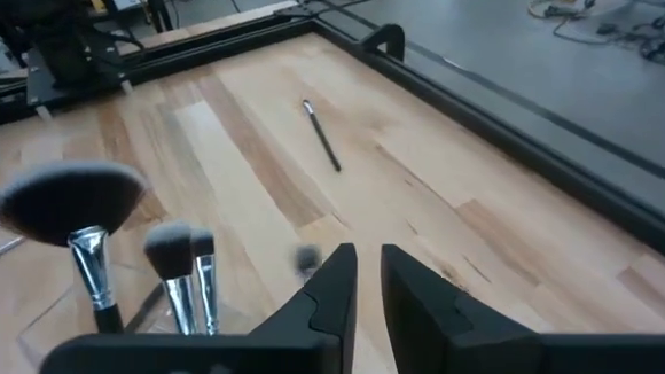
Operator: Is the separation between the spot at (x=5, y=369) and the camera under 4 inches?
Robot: No
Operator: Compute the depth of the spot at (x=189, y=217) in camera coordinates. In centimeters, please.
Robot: 34.0 centimeters or so.
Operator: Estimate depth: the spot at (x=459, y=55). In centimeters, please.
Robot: That's 238.9 centimeters.
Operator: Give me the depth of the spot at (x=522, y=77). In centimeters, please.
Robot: 215.4 centimeters, roughly.
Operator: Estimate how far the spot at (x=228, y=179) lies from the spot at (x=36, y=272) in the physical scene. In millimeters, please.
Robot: My estimate is 177 millimeters.
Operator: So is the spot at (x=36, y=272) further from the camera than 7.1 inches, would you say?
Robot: Yes
